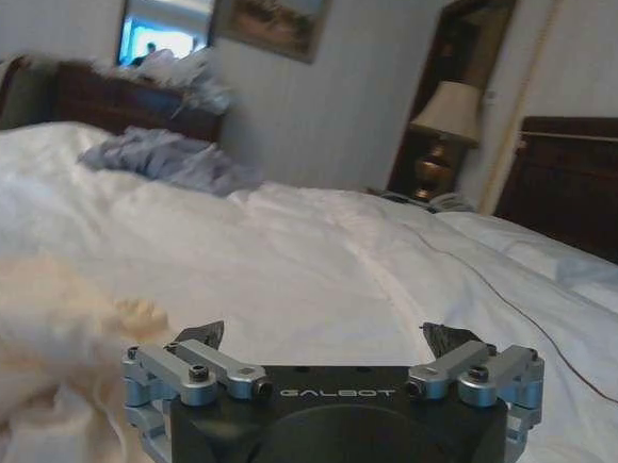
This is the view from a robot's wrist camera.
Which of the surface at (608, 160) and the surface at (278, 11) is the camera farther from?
The surface at (278, 11)

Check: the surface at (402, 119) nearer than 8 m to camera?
Yep

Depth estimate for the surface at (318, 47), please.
3.56 m

